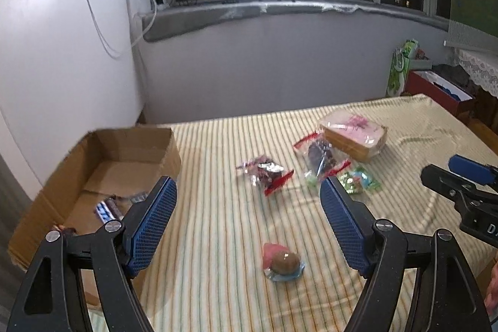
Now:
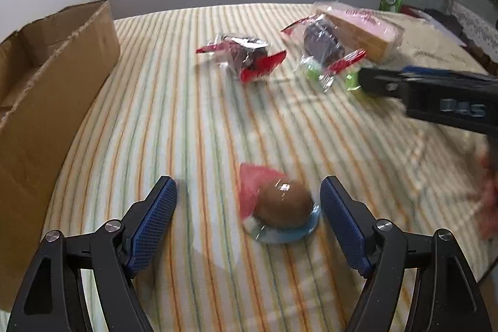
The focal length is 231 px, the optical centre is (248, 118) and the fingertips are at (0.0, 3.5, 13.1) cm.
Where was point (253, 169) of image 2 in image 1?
[271, 246]
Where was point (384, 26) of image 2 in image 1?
[369, 130]
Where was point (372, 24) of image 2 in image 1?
[361, 130]
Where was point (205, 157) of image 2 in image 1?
[244, 238]
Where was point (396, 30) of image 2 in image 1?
[379, 133]
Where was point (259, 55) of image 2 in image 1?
[276, 177]
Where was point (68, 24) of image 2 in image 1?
[138, 138]
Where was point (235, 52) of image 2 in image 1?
[261, 176]
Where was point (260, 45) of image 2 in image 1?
[277, 169]
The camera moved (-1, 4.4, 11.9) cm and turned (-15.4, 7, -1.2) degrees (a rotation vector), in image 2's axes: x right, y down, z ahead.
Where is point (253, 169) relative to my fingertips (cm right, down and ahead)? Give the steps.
Match in image 1: (271, 246)
Lens distortion: too large to triangulate
Depth ≈ 11.8 cm
Right of the camera = (x - centre x) * depth / focal length = (253 - 248) * 11.8 / 231 = 0.3 cm
Down from the camera = (y - centre y) * depth / focal length = (169 - 118) * 11.8 / 231 = 2.6 cm
From the fingertips = (right, down, depth) - fingertips = (0.3, 2.6, 11.8) - (0.0, 3.5, 13.1) = (0.3, -0.9, -1.3) cm
Between the fingers? maybe
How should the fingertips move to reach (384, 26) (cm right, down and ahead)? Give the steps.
Match in image 1: (369, 130)
Lens distortion: too large to triangulate
Depth ≈ 23.3 cm
Right of the camera ≈ 16.8 cm
Down from the camera ≈ -11.3 cm
From the fingertips = (right, down, depth) - fingertips = (16.8, -11.3, 23.3) - (0.0, 3.5, 13.1) = (16.8, -14.8, 10.2) cm
Between the fingers? no
